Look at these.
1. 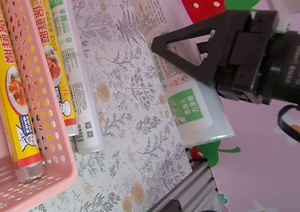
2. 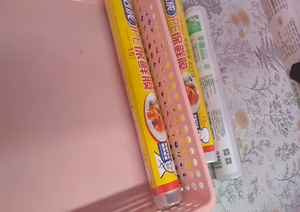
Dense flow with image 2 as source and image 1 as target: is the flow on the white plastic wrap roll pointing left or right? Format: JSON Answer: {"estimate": "left"}
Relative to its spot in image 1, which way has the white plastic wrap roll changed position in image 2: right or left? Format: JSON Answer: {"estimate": "right"}
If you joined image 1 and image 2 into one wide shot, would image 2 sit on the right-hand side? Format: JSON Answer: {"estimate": "no"}
